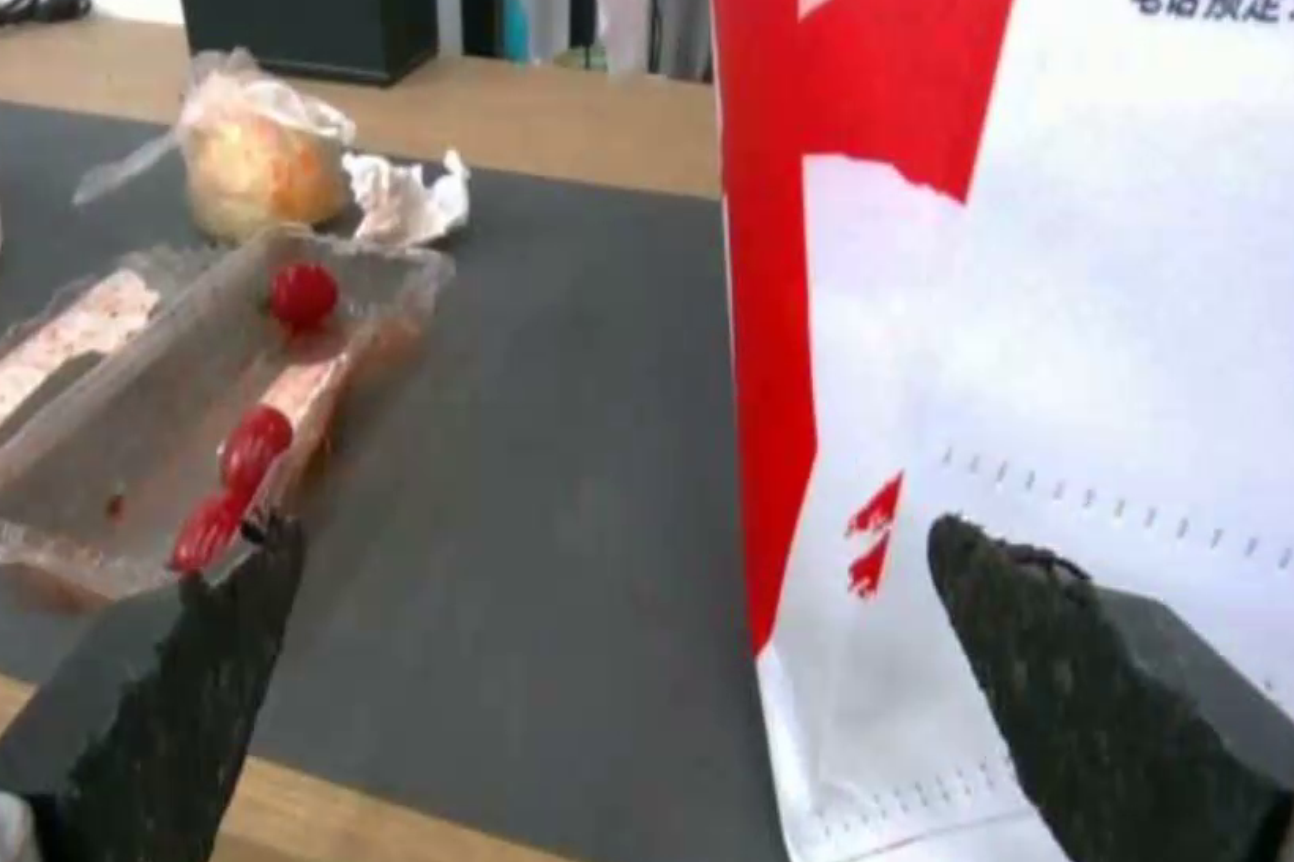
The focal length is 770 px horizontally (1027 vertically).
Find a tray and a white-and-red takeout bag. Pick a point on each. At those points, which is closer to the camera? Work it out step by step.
Tray: at (86, 496), depth ≈ 29.2 cm
White-and-red takeout bag: at (1023, 191), depth ≈ 13.3 cm
Comparison: 13.3 < 29.2
Answer: white-and-red takeout bag
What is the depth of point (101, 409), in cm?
29.4
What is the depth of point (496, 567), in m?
0.28
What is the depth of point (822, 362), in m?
0.17
